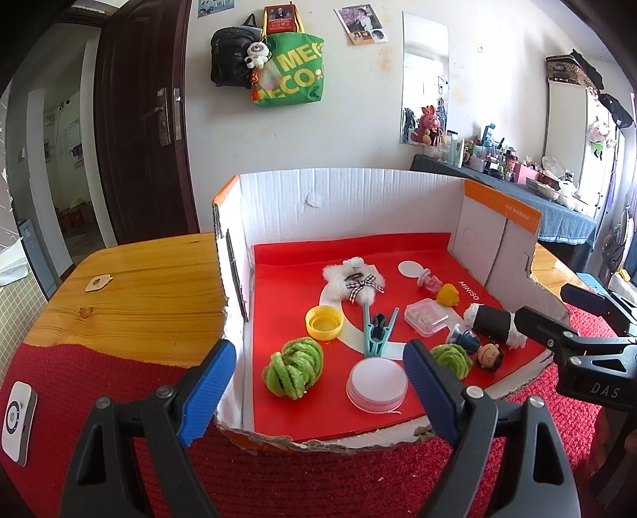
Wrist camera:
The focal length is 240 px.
camera frame is x right, y up, z forward. where is the teal clip, in centimetres?
Answer:
[4.7, -4.3, 18.5]
Please provide the camera-relative position of the white lid as an (x, y, z) triple in centimetres, using the convention x right, y up, z forward.
Answer:
[3.6, -6.6, 13.8]
Find the fluffy white toy in the camera frame (x right, y up, z forward) and report its coordinates in centimetres.
Answer:
[3.4, -0.5, 23.4]
